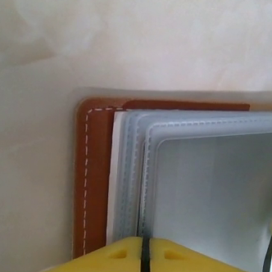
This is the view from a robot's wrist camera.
sideways and up-down end effector shift to the grey credit card at 215,199 = 2.4 cm right, 0.3 cm up
forward reach from fingertips to the grey credit card at 215,199 = 2.2 cm
